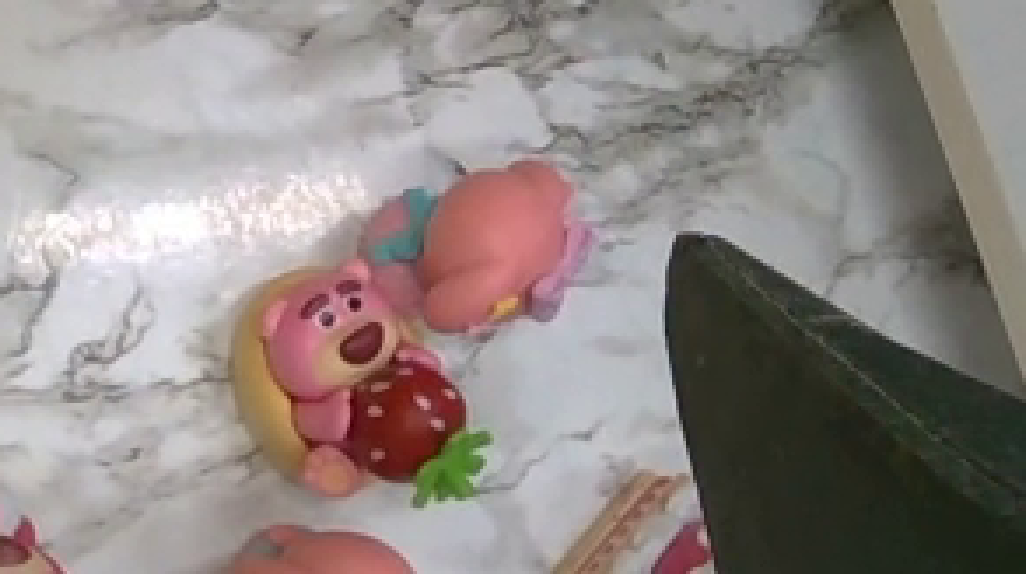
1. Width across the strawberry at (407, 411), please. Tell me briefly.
Width-wise, the strawberry at (407, 411) comes in at 3.8 centimeters.
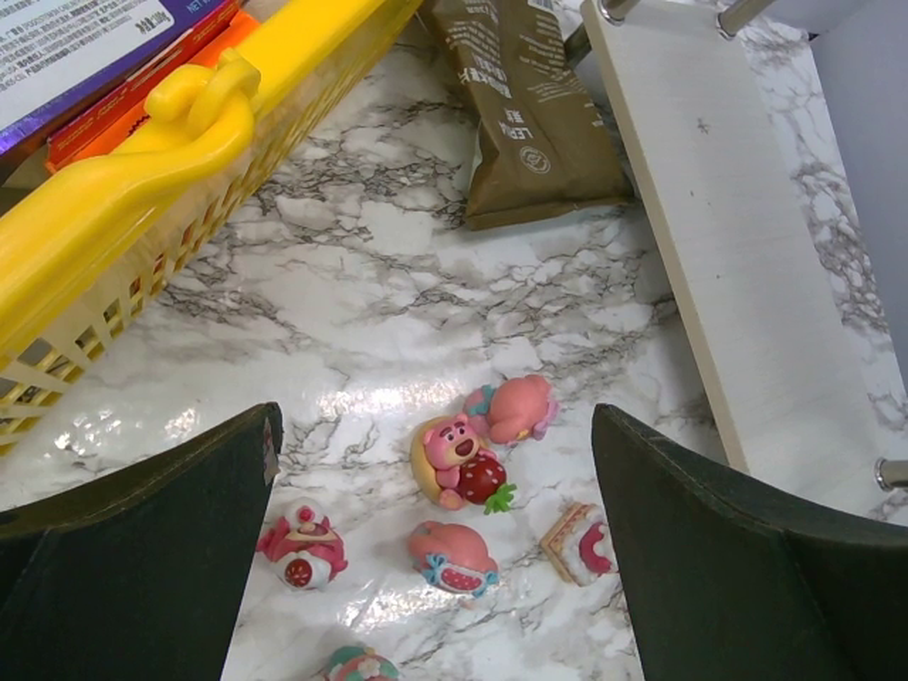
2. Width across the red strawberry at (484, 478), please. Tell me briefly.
Width-wise, the red strawberry at (484, 478) comes in at 3.7 centimeters.
